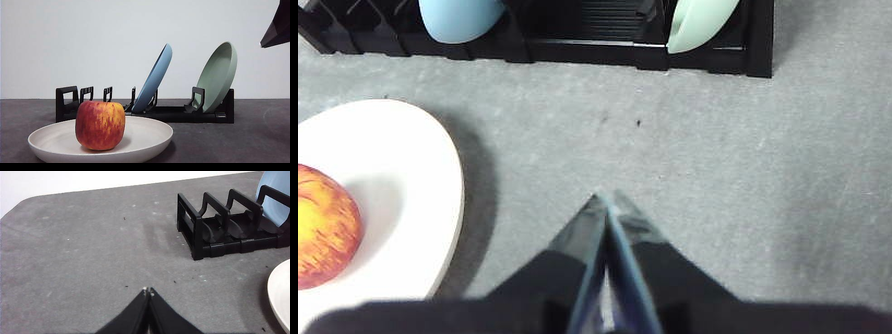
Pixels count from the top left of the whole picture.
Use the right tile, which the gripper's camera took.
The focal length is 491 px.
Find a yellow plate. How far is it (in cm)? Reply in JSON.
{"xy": [396, 159], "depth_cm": 36.0}
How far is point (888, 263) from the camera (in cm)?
24.7
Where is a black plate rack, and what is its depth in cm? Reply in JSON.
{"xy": [588, 13], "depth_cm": 39.6}
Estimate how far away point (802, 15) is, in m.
0.346
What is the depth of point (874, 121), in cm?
28.9
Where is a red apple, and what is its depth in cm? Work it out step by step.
Pixel: (299, 226)
Edge pixels: (307, 165), (307, 288)
Apparent size = 288 − 165 = 123 px
Real size ≈ 7.4 cm
Distance = focal length × real size ÷ apparent size = 491 × 7.4 ÷ 123 = 29.5 cm
